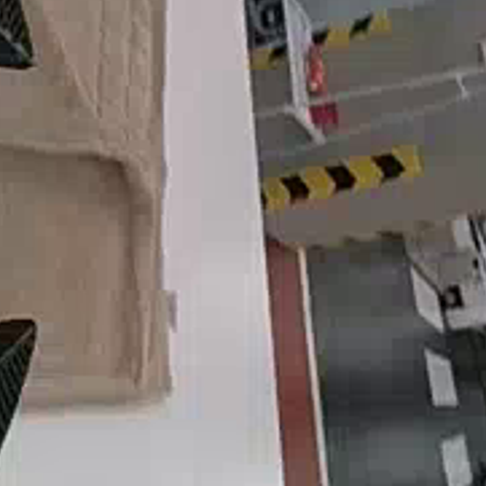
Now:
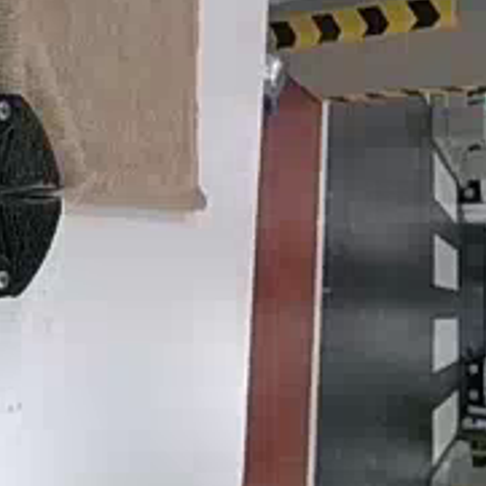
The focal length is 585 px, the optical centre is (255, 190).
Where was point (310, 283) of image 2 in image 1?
[311, 444]
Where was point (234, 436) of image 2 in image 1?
out of view
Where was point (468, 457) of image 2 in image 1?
out of view
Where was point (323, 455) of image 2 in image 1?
out of view
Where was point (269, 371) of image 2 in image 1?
out of view
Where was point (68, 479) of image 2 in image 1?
out of view
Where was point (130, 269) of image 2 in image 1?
out of view
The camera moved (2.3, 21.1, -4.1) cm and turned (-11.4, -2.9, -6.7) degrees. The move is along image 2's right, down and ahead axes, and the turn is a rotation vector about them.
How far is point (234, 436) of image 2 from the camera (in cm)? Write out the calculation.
Same point in image 1: out of view, so can't triangulate
Depth ≈ 51.8 cm
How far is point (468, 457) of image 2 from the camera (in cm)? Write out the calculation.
Same point in image 1: out of view, so can't triangulate
Depth ≈ 768.3 cm
